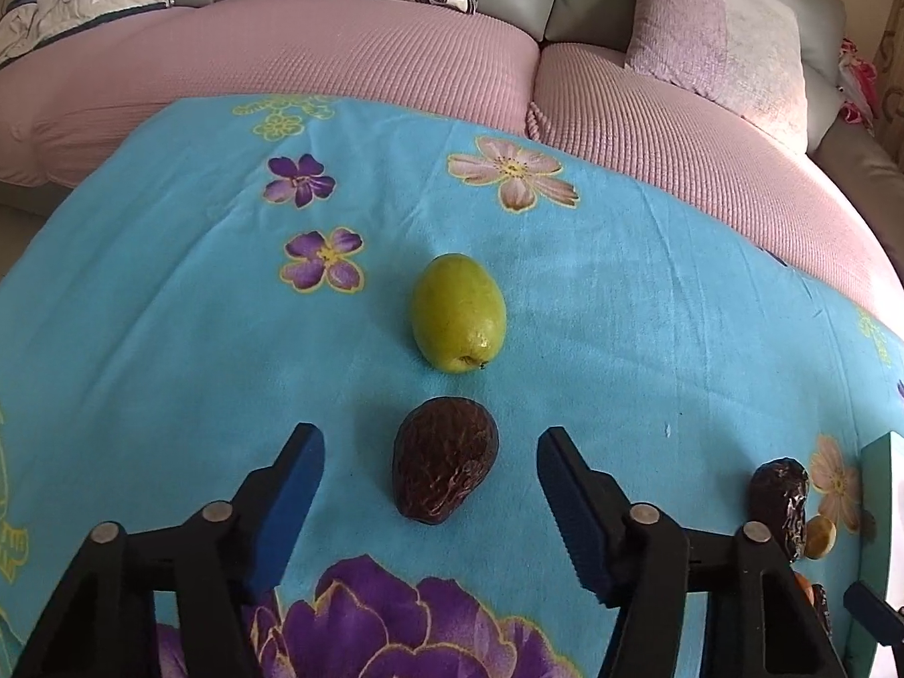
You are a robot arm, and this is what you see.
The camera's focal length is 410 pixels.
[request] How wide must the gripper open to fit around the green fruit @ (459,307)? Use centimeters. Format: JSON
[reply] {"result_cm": 3.8}
